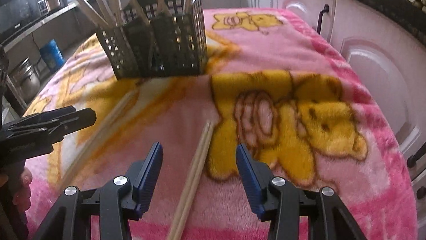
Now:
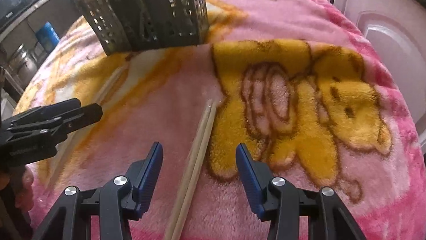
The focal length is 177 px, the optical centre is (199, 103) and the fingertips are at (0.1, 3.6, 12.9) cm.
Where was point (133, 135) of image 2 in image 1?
[144, 148]
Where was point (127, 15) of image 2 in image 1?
[138, 46]
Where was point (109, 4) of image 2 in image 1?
[124, 35]
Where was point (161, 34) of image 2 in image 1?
[167, 64]
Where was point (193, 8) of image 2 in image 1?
[196, 45]
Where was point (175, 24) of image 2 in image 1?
[179, 57]
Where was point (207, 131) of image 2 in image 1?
[207, 144]
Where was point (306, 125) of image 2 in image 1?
[287, 138]
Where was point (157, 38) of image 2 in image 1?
[164, 68]
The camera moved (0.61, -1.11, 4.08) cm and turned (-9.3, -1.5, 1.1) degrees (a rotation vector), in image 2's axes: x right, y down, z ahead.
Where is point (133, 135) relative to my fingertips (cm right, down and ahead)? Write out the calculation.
Match in image 1: (144, 148)
Lens distortion: small
Corrected for the turn = (144, 148) rotated by (9.3, 1.5, -1.1) degrees = (151, 119)
Disparity in x = 151 − 133 = 18 px
Pixels from centre = 151 − 199 = -48 px
Depth = (focal length × move right − pixels from centre × move ahead) ÷ disparity = (177 × 0.61 − (-48) × 4.08) ÷ 18 = (107.97 − (-195.84)) ÷ 18 = 303.81 ÷ 18 = 16.9 cm
Right of the camera ≈ -6.7 cm
Down from the camera ≈ 3.2 cm
From the fingertips = (right, down, depth) − fingertips = (-6.7, 3.2, 16.9) − (0.1, 3.6, 12.9) = (-6.8, -0.4, 4.0) cm
Is that point where the fingertips would close? no
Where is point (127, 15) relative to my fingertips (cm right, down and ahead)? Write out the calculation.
Match in image 1: (138, 46)
Lens distortion: too large to triangulate
Estimated depth ≈ 20.3 cm
Right of the camera ≈ -9.8 cm
Down from the camera ≈ -11.9 cm
From the fingertips = (right, down, depth) − fingertips = (-9.8, -11.9, 20.3) − (0.1, 3.6, 12.9) = (-9.9, -15.5, 7.4) cm
Is that point where the fingertips would close? no
